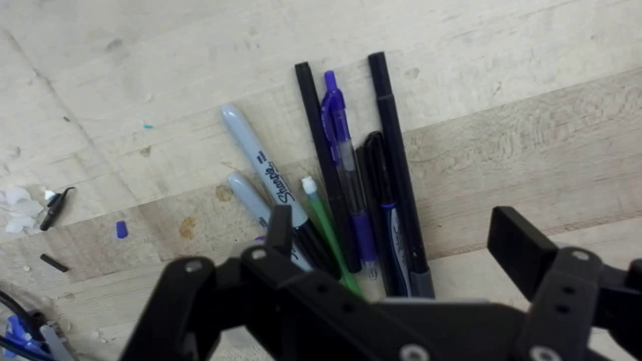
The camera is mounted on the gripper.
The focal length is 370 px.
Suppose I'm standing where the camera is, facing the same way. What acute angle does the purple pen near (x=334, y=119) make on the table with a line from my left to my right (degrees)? 76 degrees
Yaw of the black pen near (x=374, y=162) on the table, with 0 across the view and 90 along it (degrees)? 78 degrees
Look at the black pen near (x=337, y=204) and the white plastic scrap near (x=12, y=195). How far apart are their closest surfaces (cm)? 20.1cm
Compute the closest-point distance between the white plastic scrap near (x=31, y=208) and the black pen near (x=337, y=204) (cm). 19.8cm
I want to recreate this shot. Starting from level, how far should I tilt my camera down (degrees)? 66 degrees
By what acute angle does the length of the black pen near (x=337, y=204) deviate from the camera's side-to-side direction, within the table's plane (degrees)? 76 degrees
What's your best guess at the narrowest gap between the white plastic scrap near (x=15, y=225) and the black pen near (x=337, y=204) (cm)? 20.9cm
